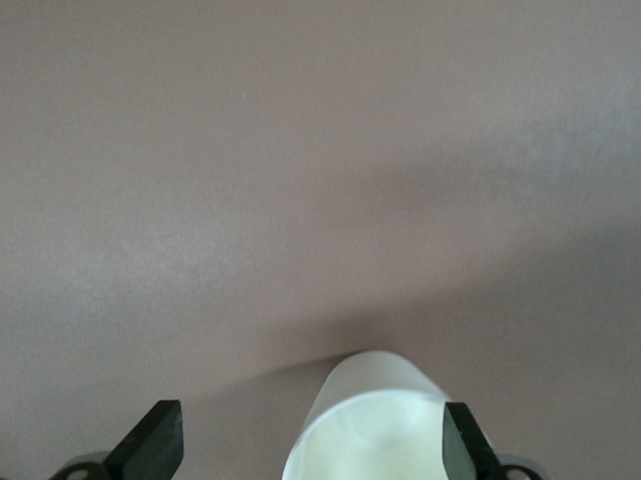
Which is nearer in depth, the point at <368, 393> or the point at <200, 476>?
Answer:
The point at <368, 393>
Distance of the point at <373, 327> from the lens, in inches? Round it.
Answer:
About 9 in
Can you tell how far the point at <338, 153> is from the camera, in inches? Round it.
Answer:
About 9 in
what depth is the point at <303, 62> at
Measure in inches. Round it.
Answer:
About 9 in
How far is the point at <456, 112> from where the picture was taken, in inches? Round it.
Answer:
About 9 in
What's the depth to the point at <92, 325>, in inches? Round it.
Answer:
About 9 in
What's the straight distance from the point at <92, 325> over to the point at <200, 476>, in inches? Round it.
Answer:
About 4 in
